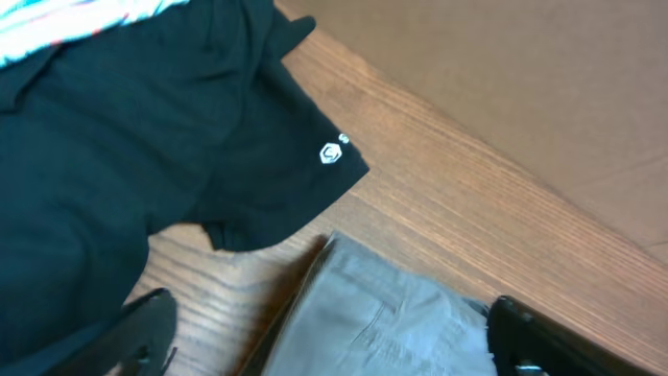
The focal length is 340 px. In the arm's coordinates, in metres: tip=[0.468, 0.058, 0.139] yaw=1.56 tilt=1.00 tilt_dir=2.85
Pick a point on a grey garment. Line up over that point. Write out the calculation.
Grey garment: at (372, 320)
Spot straight below the gripper: (238, 340)
Offset right in the picture: about 0.064 m
Offset up in the picture: about 0.011 m
Picture right, in the arm's axes = (cos(yaw), sin(yaw)) = (cos(1.56), sin(1.56)) = (0.011, 1.000)
Picture up, in the arm's axes = (-sin(yaw), cos(yaw)) = (-1.000, 0.011)
Move = offset right * picture right + offset up * picture up = 0.064 * (0.011, 1.000) + 0.011 * (-1.000, 0.011) = (-0.010, 0.064) m
Target = tip + move = (0.468, 0.058) + (-0.010, 0.064) = (0.458, 0.122) m
Distance to move = sqrt((-0.010)^2 + 0.064^2) = 0.065 m
Lined up already (within 0.02 m)? 0.065 >= 0.02, so no
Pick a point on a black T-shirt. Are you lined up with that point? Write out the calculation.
Black T-shirt: at (165, 131)
Spot straight below the gripper: (238, 340)
Offset right in the picture: about -0.069 m
Offset up in the picture: about 0.122 m
Picture right, in the arm's axes = (cos(yaw), sin(yaw)) = (cos(1.56), sin(1.56)) = (0.011, 1.000)
Picture up, in the arm's axes = (-sin(yaw), cos(yaw)) = (-1.000, 0.011)
Move = offset right * picture right + offset up * picture up = -0.069 * (0.011, 1.000) + 0.122 * (-1.000, 0.011) = (-0.123, -0.068) m
Target = tip + move = (0.468, 0.058) + (-0.123, -0.068) = (0.345, -0.010) m
Distance to move = sqrt((-0.123)^2 + (-0.068)^2) = 0.141 m
Lined up (within 0.02 m)? 0.141 >= 0.02, so no
